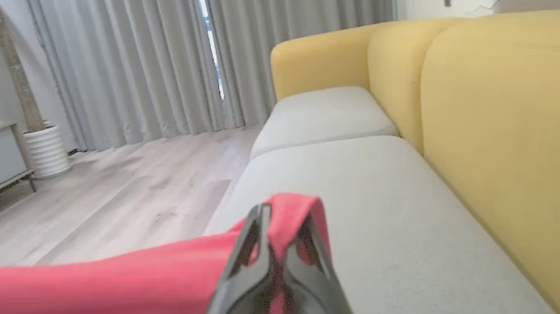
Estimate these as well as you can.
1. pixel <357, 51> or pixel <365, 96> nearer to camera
pixel <365, 96>
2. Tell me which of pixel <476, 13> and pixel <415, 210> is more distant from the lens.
pixel <476, 13>
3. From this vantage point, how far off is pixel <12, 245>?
1.88 m
